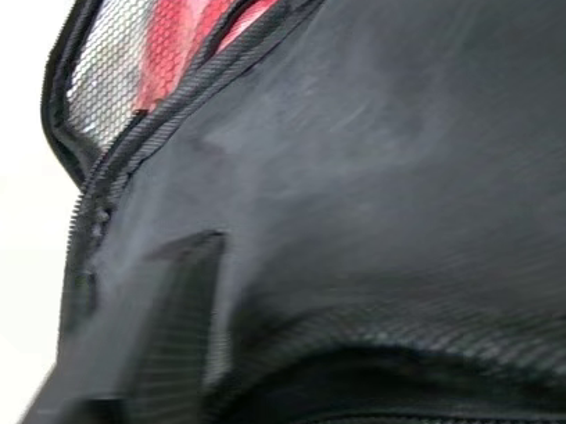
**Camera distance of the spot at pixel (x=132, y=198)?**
Estimated at 14.0 centimeters.

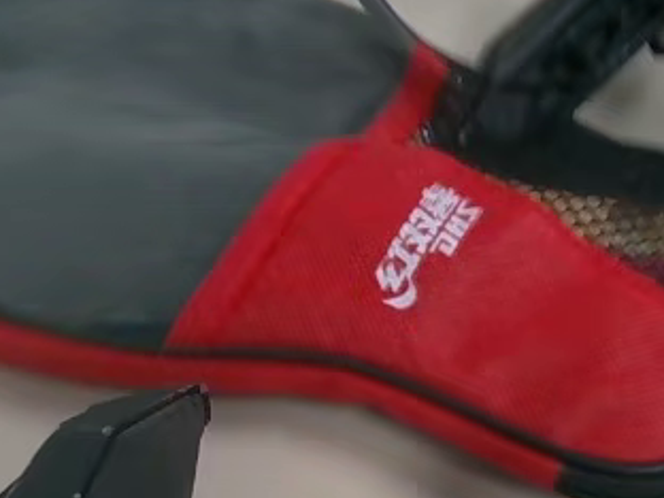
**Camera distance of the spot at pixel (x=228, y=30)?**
Estimated at 27.9 centimeters.

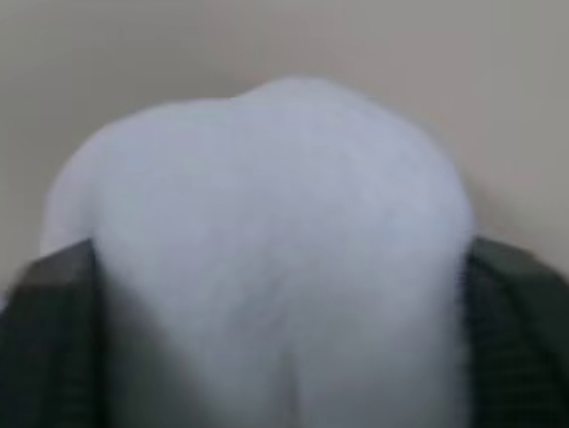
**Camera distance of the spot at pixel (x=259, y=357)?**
Estimated at 8.4 centimeters.

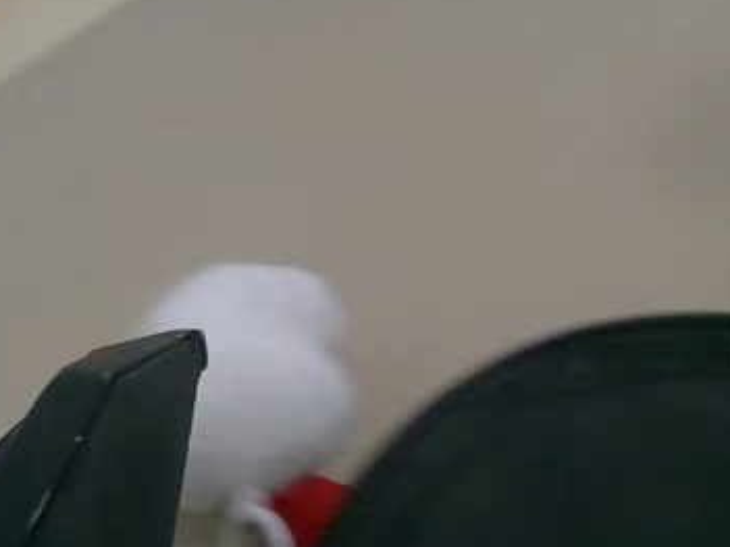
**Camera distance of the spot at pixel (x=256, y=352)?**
Estimated at 20.4 centimeters.

